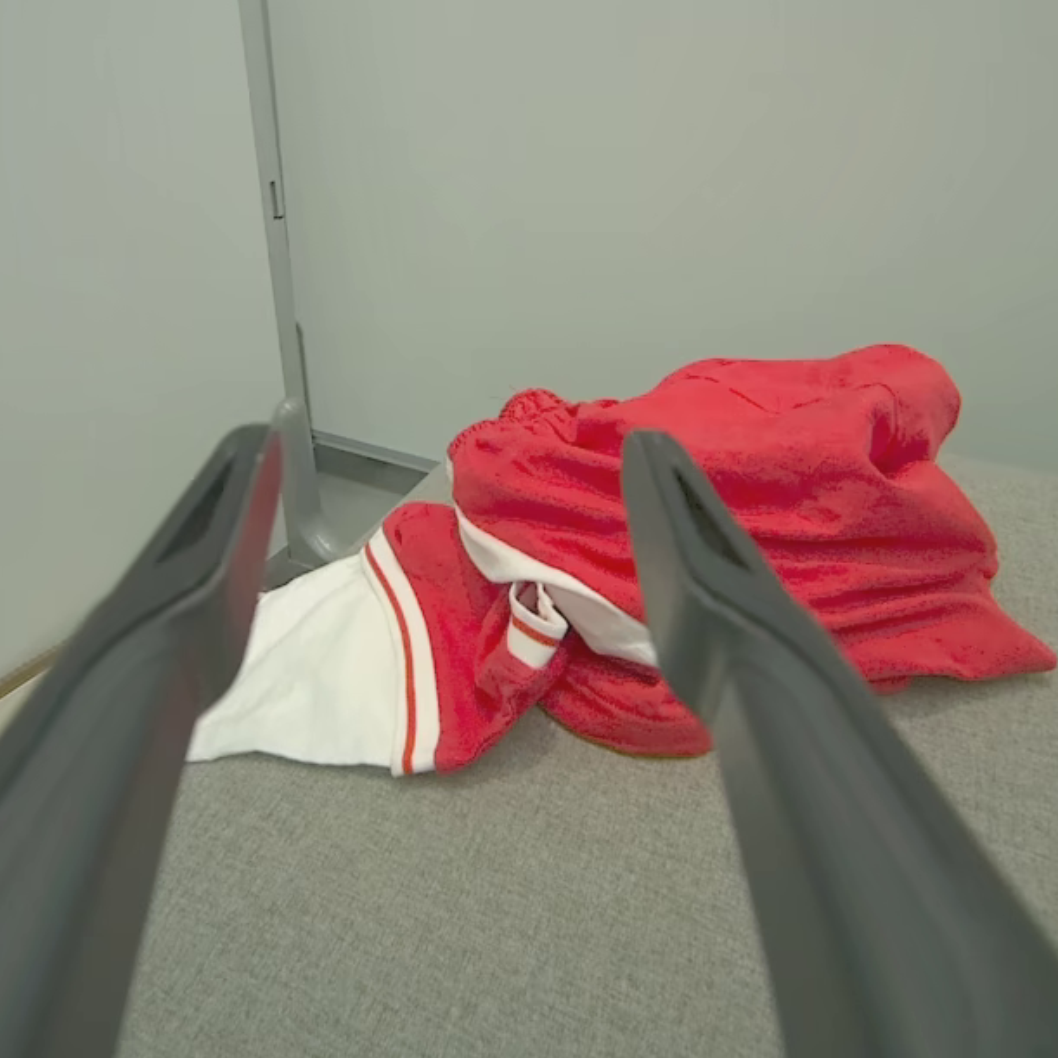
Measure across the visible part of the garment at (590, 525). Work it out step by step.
Physical size ≈ 14.6 cm
Edges: (569, 403), (629, 751)
Apparent size = √((629 − 569)² + (751 − 403)²) = 353 px
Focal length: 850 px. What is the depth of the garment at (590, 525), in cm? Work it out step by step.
Distance from the camera = focal length × physical size ÷ apparent size = 850 × 14.6 ÷ 353 = 35.2 cm
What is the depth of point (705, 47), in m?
0.733
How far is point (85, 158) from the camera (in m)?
0.603
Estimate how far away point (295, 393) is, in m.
0.894
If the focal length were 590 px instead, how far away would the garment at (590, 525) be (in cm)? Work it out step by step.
Distance from the camera = focal length × physical size ÷ apparent size = 590 × 14.6 ÷ 353 = 24.4 cm
